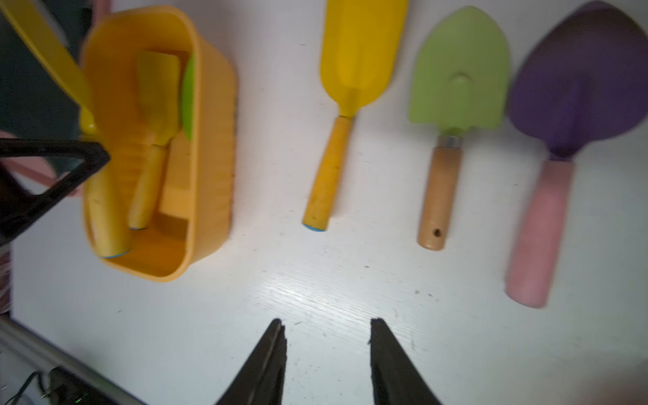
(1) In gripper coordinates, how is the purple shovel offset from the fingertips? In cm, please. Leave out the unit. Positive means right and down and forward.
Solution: [+17.8, -8.1, +11.3]
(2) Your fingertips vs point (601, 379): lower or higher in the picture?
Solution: higher
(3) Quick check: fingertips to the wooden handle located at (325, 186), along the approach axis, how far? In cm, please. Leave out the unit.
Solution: 12.7
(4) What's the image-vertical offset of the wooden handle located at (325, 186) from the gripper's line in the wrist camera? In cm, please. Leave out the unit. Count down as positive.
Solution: -0.7
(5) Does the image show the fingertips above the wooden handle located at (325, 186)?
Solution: no
